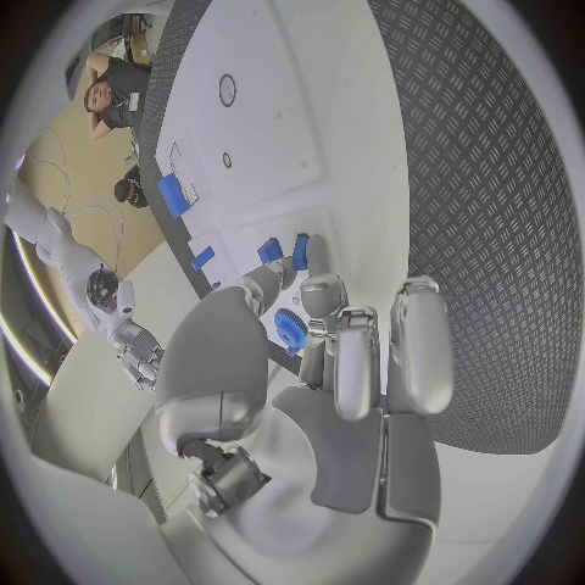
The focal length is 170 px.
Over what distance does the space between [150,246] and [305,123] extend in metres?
2.403

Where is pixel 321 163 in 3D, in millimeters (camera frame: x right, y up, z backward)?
(16, 66, -93)

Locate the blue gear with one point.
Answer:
(290,330)

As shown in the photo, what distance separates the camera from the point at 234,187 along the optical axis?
0.145m

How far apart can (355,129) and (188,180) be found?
0.195 m

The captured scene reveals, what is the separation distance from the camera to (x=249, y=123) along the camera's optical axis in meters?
0.098

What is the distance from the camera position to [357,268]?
0.123 meters

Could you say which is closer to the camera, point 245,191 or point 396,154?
point 396,154

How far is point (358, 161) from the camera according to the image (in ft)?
0.264

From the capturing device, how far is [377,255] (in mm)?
107

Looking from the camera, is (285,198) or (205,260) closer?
(285,198)

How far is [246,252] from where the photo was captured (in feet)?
0.644

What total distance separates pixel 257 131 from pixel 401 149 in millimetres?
98

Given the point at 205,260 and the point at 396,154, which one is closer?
the point at 396,154

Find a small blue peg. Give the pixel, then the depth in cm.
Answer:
(301, 252), 12.2 cm

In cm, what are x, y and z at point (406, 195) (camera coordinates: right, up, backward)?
(6.4, 4.6, -7.7)

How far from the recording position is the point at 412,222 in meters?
0.088

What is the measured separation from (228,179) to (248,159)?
0.126ft

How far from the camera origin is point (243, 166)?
0.411 ft
